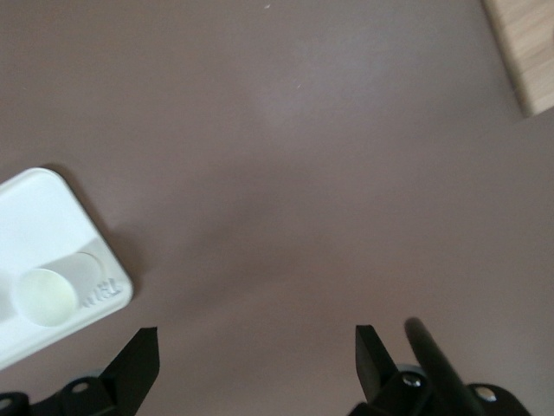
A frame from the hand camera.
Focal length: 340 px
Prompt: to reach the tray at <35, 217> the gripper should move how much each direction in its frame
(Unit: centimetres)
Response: 32 centimetres to the left, then 1 centimetre up, then 30 centimetres forward

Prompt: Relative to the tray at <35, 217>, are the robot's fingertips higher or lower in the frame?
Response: lower

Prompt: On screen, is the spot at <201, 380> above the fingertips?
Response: no

